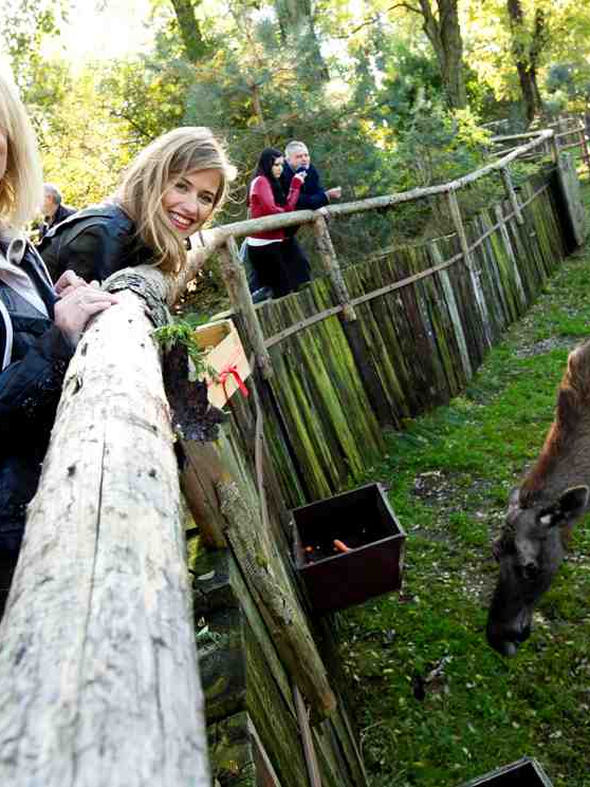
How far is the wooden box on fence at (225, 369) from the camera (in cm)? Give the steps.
Edge pixels: (206, 323), (225, 405)
Real span ~ 35.0 cm
Span in pixels = sqrt((225 - 206)**2 + (405 - 323)**2) = 84 px
Focal length ~ 760 px
Distance = focal length * real span / span in pixels = 760 * 35.0 / 84 = 316.7 cm
